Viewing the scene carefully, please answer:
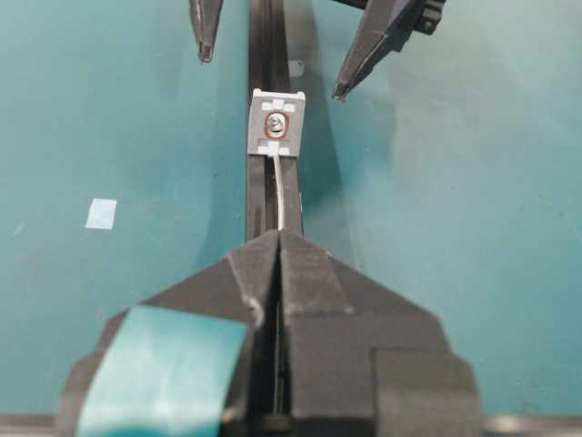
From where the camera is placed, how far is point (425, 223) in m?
0.269

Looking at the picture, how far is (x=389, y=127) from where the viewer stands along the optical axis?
0.319 meters

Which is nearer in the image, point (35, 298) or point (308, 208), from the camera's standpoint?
point (35, 298)

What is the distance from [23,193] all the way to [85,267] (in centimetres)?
5.2

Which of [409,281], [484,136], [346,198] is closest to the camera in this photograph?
[409,281]

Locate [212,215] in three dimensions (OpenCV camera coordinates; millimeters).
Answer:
(-33, -5, 257)

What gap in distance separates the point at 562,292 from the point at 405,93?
15.1cm

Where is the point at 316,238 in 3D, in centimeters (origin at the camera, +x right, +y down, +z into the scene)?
(1.2, 0.5, 25.4)

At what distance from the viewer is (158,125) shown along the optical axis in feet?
0.975

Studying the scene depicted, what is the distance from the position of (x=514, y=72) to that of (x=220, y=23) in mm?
190

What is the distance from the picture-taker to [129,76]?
32.4 cm

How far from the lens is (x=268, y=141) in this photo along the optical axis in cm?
22.7

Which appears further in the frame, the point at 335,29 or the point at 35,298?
the point at 335,29

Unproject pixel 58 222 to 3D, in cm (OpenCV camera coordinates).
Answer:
(-9.4, -0.2, 24.4)

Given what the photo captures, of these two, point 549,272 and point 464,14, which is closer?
point 549,272

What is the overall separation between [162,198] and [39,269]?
0.060 meters

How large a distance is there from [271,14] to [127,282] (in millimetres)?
170

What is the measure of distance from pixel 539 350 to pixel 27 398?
183 mm

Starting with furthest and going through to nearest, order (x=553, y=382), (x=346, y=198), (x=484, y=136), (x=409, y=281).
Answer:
(x=484, y=136) → (x=346, y=198) → (x=409, y=281) → (x=553, y=382)

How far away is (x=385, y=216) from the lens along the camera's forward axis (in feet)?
0.882

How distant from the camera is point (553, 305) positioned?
242 mm

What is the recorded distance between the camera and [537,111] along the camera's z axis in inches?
13.65

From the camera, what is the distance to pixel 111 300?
0.720ft
